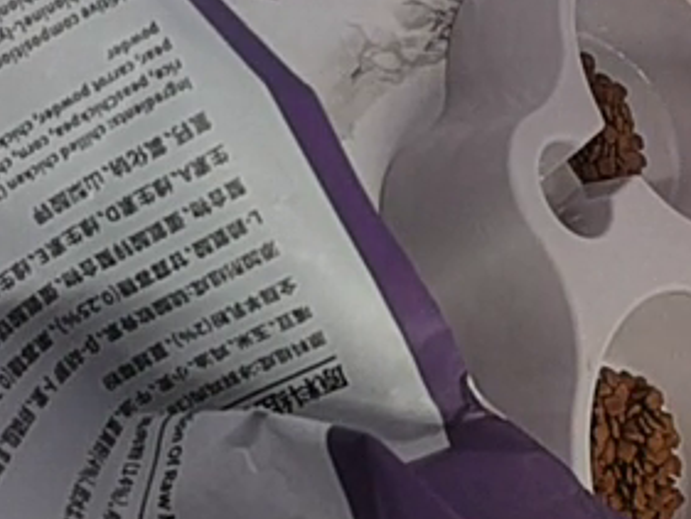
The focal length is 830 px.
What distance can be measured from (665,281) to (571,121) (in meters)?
0.06

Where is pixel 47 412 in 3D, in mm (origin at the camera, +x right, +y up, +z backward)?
(-39, -20, -104)

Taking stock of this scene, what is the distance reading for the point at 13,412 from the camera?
0.10 m

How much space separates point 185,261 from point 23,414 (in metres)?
0.03

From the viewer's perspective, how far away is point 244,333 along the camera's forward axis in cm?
11.4

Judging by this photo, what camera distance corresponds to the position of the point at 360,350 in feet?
0.38

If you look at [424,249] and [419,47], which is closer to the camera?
[424,249]

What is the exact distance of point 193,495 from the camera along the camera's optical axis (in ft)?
0.33

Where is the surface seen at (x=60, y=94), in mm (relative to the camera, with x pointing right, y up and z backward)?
(-39, 22, -107)

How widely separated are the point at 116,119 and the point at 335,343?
4.3 cm

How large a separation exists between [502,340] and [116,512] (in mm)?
171

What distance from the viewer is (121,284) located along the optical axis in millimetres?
111

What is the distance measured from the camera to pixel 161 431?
0.11m

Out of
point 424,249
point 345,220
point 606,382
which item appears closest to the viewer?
point 345,220

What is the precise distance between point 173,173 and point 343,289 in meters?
0.03

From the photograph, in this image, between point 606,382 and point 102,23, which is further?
point 606,382

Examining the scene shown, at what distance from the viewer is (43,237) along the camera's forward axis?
0.349 feet

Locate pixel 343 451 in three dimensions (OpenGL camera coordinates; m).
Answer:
(0.000, -0.025, -0.105)

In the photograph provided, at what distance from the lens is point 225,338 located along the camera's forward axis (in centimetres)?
11.4

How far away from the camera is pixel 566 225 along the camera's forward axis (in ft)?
0.90

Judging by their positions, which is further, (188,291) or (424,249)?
(424,249)

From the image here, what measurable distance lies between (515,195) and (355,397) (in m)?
0.14

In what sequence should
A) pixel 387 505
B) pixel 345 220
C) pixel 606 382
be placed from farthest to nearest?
pixel 606 382
pixel 345 220
pixel 387 505
